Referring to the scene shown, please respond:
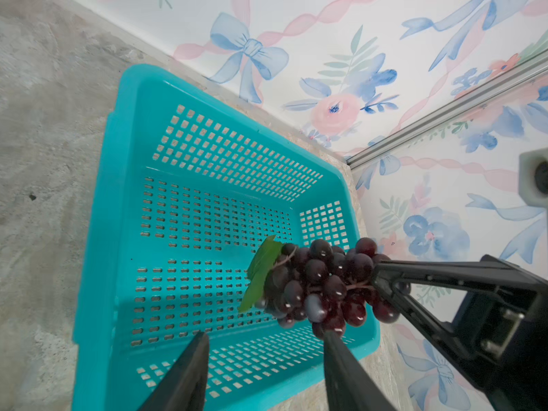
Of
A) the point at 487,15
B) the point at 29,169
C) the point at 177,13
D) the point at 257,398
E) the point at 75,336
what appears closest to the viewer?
the point at 75,336

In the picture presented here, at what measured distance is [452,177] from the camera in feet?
1.972

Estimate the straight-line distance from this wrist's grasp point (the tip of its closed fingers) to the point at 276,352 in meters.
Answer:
0.178

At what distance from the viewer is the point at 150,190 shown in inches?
10.40

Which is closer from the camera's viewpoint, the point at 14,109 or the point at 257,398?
the point at 257,398

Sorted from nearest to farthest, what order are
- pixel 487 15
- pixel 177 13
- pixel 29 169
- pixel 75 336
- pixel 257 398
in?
pixel 75 336, pixel 257 398, pixel 29 169, pixel 177 13, pixel 487 15

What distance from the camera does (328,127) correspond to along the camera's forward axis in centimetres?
61.2

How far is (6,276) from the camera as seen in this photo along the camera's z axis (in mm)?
168

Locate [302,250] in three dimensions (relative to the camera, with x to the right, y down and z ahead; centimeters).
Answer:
(2.7, 4.1, 22.4)

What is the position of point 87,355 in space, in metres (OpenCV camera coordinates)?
(-0.095, 0.071, 0.113)

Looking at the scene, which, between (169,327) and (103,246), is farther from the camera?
(169,327)

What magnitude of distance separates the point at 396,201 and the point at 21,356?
765 mm

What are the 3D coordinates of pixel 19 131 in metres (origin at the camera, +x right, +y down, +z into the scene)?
(-0.228, -0.062, 0.200)

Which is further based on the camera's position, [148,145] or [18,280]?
[148,145]

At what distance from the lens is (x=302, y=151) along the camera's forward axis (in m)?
0.333

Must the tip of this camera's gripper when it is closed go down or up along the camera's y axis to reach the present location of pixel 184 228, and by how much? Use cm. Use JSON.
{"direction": "up", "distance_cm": 2.5}

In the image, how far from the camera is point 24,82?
8.44 inches

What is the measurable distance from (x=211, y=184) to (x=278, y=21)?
26.0cm

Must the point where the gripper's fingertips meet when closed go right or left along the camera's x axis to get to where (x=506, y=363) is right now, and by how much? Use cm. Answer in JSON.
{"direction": "right", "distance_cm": 11.5}

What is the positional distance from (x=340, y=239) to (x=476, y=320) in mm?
257

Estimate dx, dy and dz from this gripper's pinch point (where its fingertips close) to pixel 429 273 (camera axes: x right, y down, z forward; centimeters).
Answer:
(10.2, -1.2, 5.5)

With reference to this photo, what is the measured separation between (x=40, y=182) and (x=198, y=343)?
0.741 feet

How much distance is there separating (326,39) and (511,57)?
42.5 centimetres

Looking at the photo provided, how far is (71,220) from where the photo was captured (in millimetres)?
207

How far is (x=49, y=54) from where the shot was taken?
0.237 m

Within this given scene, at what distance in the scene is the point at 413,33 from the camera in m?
0.419

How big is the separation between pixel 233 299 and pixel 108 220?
196 mm
